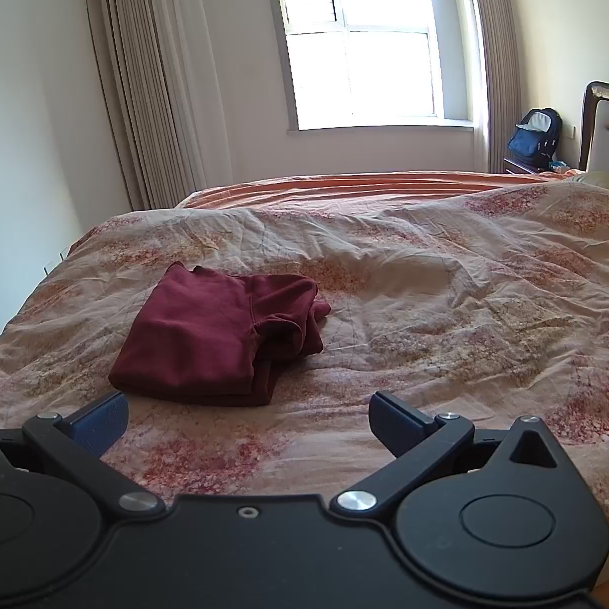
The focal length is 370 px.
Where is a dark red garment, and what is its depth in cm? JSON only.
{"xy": [212, 337], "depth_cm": 48.5}
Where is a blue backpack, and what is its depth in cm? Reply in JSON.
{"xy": [533, 143], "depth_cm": 173.4}
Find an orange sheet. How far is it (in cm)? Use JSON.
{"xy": [325, 193], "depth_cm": 143.7}
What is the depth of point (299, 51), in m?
2.607
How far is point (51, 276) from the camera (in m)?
0.780
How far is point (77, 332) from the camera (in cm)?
59.3
